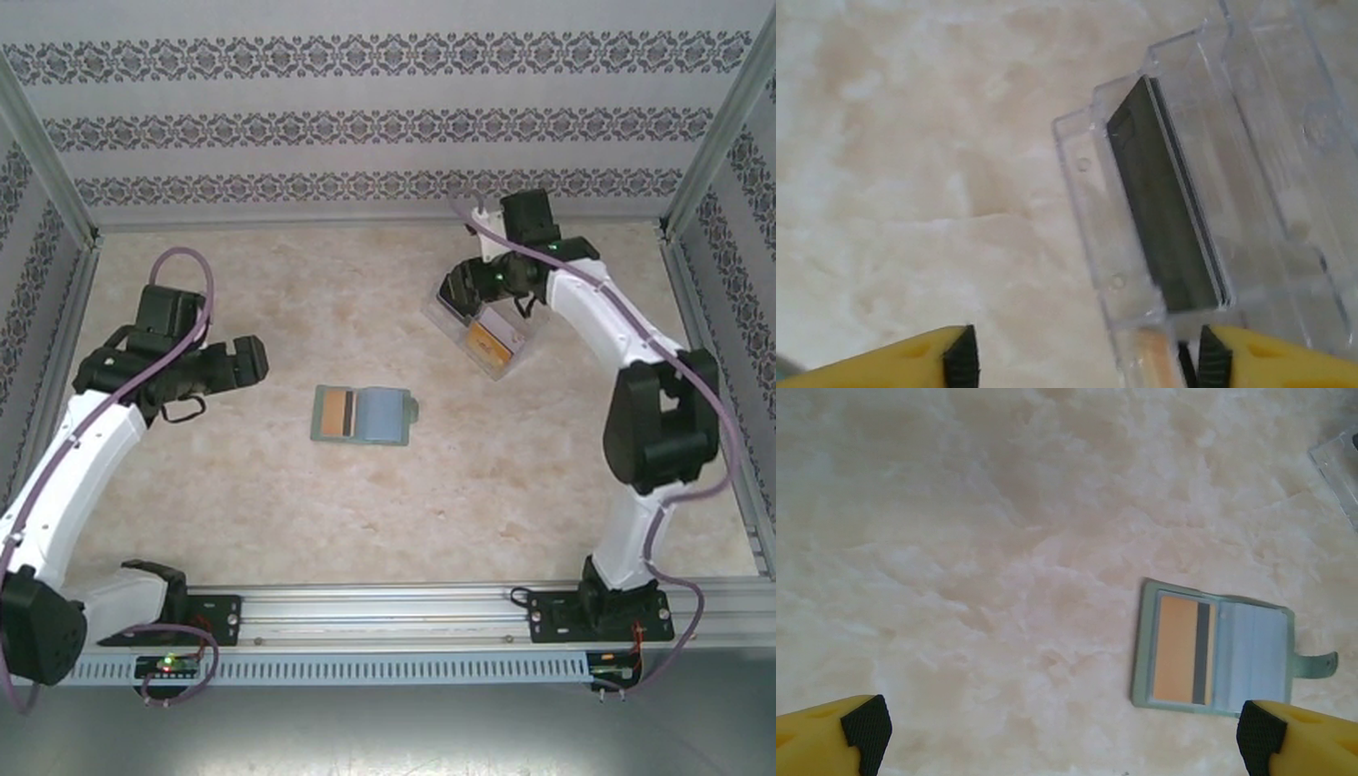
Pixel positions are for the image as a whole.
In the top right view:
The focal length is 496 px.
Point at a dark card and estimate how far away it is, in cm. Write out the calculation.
Location: (1167, 207)
Edge pixels: (1127, 96), (1197, 309)
Size in the image = sqrt((1197 - 1127)^2 + (309 - 96)^2) = 224 px
Actual size: about 8.6 cm
Distance = focal length * actual size / size in the image = 496 * 8.6 / 224 = 19.0 cm
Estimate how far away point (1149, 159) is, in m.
0.190
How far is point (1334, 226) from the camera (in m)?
0.234
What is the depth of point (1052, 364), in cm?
24.0
